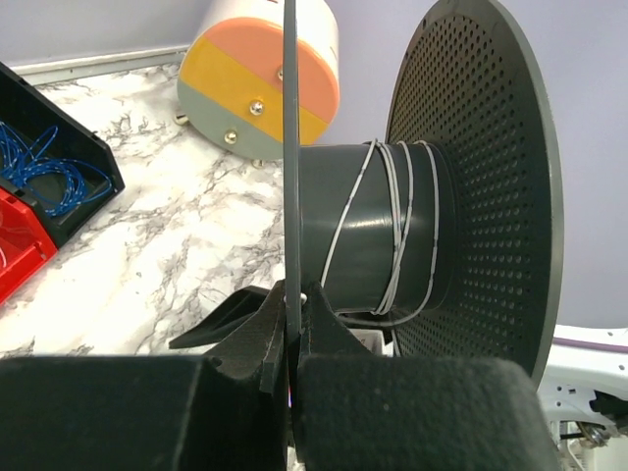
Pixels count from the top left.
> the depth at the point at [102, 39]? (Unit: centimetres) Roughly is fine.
about 58 centimetres
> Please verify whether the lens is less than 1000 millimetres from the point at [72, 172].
yes
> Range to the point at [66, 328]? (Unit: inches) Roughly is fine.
about 17 inches
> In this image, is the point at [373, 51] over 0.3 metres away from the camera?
yes
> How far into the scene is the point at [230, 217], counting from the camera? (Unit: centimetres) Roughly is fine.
about 64 centimetres
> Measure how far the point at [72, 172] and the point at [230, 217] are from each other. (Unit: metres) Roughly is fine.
about 0.23 metres
